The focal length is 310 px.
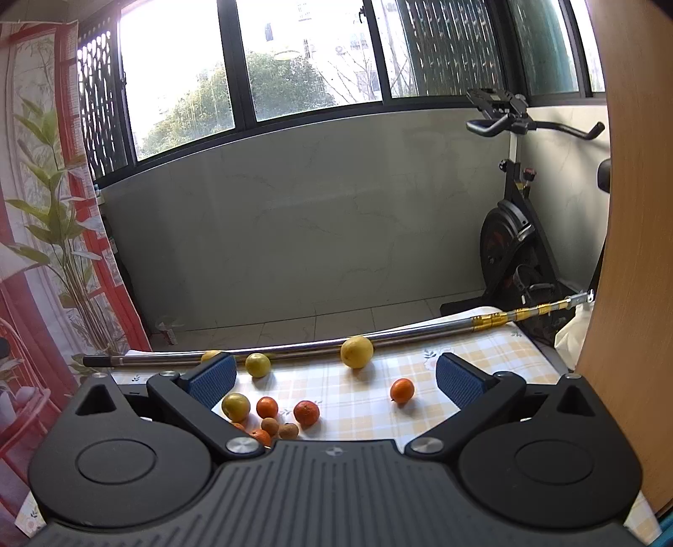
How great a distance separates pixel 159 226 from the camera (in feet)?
4.961

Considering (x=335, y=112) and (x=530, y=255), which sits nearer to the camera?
(x=530, y=255)

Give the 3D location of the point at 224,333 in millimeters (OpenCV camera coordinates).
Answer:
(-621, 317, 1683)

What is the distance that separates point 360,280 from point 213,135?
111.2 cm

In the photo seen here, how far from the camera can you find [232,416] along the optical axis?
1.445 ft

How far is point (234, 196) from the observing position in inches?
57.31

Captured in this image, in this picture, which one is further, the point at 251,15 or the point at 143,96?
the point at 143,96

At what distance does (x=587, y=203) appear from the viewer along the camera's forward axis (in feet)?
2.938

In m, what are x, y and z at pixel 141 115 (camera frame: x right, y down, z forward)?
(-1.131, -0.955, 1.406)

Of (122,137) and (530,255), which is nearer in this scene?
(530,255)

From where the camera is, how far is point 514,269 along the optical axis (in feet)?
3.626

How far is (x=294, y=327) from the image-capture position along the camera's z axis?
164.3 centimetres

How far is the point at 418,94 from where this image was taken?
1412 millimetres

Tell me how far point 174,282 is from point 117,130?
103.9 cm

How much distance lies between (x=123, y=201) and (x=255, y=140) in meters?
0.851

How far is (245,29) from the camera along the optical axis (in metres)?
1.228

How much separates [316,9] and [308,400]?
5.703 ft
